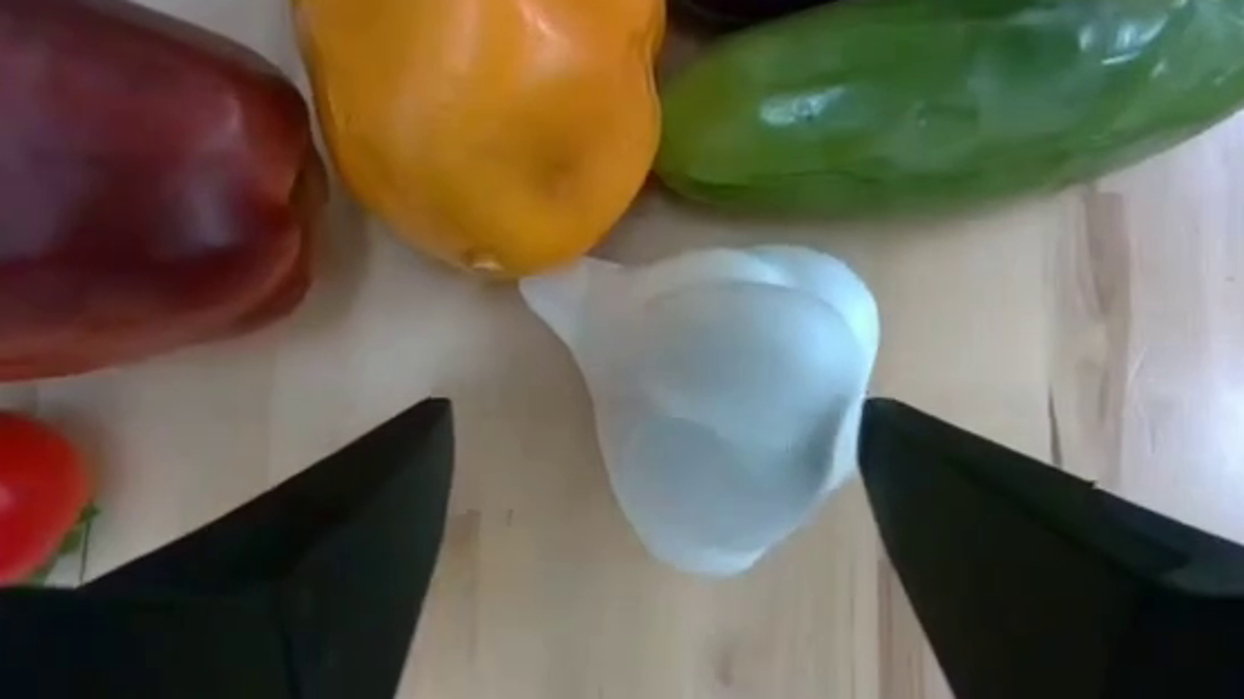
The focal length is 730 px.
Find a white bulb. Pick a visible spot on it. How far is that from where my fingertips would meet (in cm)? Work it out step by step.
Where the fingertips would meet: at (675, 436), depth ≈ 10.9 cm
White bulb: at (722, 400), depth ≈ 10.8 cm
Ahead = object depth - fingertip depth = 10.8 - 10.9 = -0.1 cm
Right of the fingertips ≈ 0.7 cm
Down from the fingertips ≈ -0.5 cm
Straight-line distance = √(ahead² + right² + down²) = √((-0.1)² + 0.7² + (-0.5)²) = 0.9 cm
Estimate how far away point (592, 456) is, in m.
0.157
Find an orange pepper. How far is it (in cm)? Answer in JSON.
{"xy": [481, 83], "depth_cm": 10.4}
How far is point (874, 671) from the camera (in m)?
0.158
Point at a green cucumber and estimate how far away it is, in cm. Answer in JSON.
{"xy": [968, 81], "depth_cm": 13.8}
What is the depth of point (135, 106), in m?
0.102
